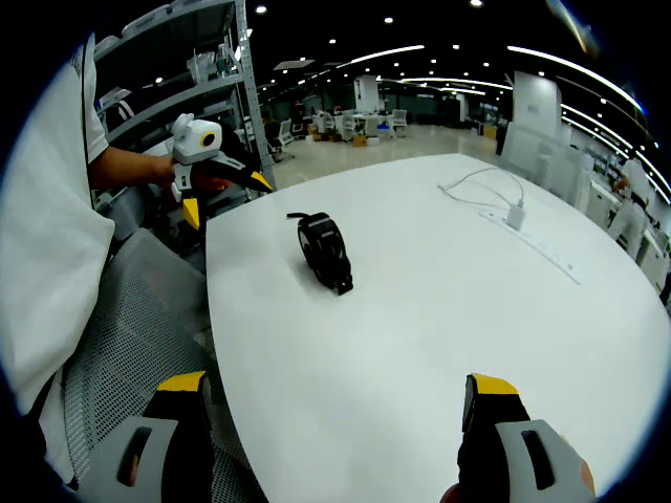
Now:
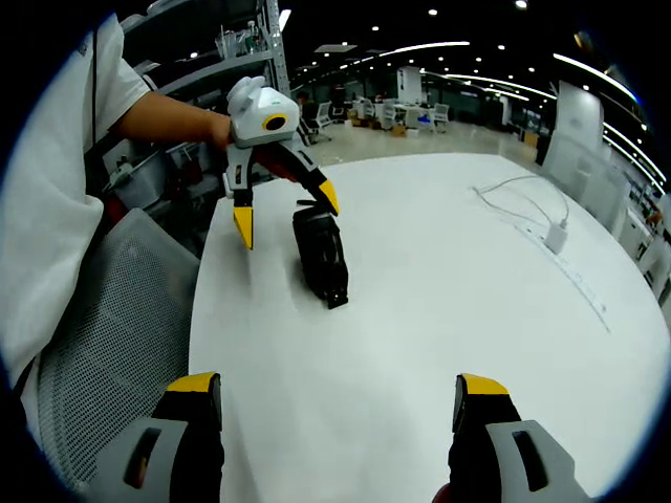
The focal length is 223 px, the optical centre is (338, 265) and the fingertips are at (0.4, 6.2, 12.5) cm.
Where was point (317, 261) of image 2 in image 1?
[322, 258]
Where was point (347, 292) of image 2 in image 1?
[352, 280]
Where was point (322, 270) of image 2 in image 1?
[330, 263]
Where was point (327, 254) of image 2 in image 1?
[335, 249]
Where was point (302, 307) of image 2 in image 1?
[315, 297]
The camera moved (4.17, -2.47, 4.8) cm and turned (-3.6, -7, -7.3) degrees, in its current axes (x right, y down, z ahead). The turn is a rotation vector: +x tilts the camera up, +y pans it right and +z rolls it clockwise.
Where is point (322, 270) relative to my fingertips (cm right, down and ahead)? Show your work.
In image 1: (330, 263)
Lens distortion: small
With the camera's turn undone = (330, 263) rotated by (3.6, 7, 7.3) degrees = (358, 250)
Parallax in x = 358 - 322 = 36 px
Pixels from centre = 358 - 338 = 20 px
Depth = (focal length × move right - pixels from centre × move ahead) / parallax = (223 × 4.17 - 20 × 4.8) / 36 = (929.91 - 96) / 36 = 833.91 / 36 = 23.2 cm
Right of the camera = (x - centre x) × depth / focal length = (322 - 338) × 23.2 / 223 = -1.7 cm
Down from the camera = (y - centre y) × depth / focal length = (270 - 265) × 23.2 / 223 = 0.5 cm
Offset = (right, down, depth) - fingertips = (-1.7, 0.5, 23.2) - (0.4, 6.2, 12.5) = (-2.1, -5.7, 10.7) cm
If I closed now, would that point be between the fingertips? no
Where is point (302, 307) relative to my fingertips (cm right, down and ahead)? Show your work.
In image 1: (315, 297)
Lens distortion: small
With the camera's turn undone = (315, 297) rotated by (3.6, 7, 7.3) degrees = (339, 281)
Parallax in x = 339 - 302 = 37 px
Pixels from centre = 339 - 338 = 1 px
Depth = (focal length × move right - pixels from centre × move ahead) / parallax = (223 × 4.17 - 1 × 4.8) / 37 = (929.91 - 4.8) / 37 = 925.11 / 37 = 25.0 cm
Right of the camera = (x - centre x) × depth / focal length = (302 - 338) × 25.0 / 223 = -4.0 cm
Down from the camera = (y - centre y) × depth / focal length = (307 - 265) × 25.0 / 223 = 4.7 cm
Offset = (right, down, depth) - fingertips = (-4.0, 4.7, 25.0) - (0.4, 6.2, 12.5) = (-4.4, -1.5, 12.5) cm
If I closed now, would that point be between the fingertips? no
